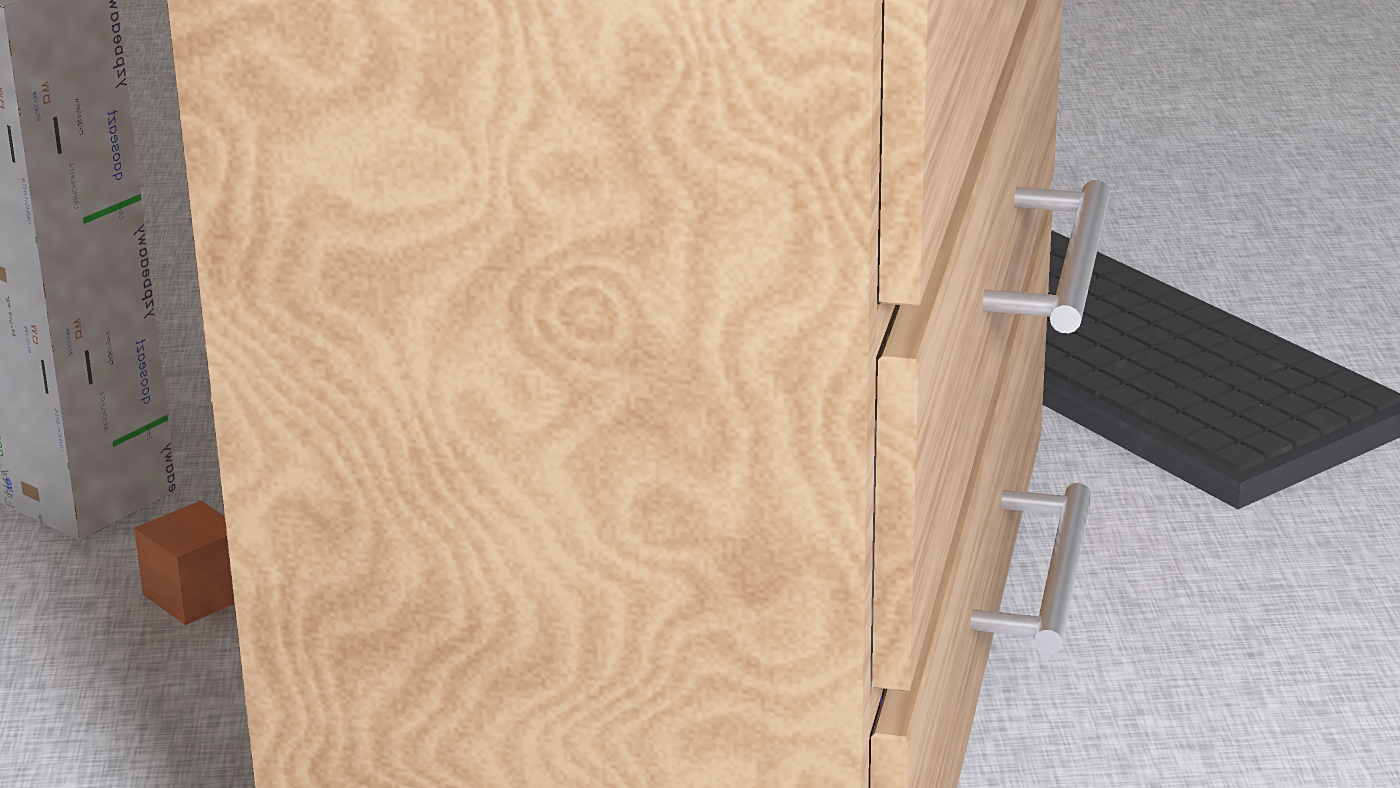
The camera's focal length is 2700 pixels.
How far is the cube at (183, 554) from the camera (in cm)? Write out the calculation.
Real span ~ 5.0 cm
Edge pixels: (177, 510), (192, 621)
Span in the image = sqrt((192 - 177)**2 + (621 - 510)**2) = 112 px
Depth = focal length * real span / span in the image = 2700 * 5.0 / 112 = 120.5 cm
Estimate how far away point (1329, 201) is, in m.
1.552
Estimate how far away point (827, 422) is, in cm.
78.6
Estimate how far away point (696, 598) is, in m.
0.824
